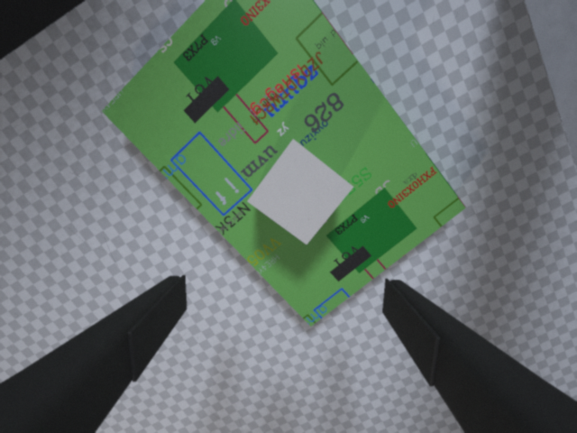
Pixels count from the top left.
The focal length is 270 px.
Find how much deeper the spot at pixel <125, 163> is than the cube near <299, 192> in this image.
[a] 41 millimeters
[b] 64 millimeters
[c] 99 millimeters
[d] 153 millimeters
[b] 64 millimeters
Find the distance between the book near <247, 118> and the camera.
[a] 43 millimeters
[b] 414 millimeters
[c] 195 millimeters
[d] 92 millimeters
[c] 195 millimeters
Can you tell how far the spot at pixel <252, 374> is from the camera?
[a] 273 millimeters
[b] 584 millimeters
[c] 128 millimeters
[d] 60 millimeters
[a] 273 millimeters
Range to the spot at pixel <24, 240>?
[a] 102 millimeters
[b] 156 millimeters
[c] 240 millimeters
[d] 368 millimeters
[c] 240 millimeters
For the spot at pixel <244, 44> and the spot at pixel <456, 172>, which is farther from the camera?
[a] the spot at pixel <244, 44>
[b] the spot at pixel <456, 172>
[b] the spot at pixel <456, 172>
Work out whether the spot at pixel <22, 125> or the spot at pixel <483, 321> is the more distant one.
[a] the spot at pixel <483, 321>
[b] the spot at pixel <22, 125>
[a] the spot at pixel <483, 321>
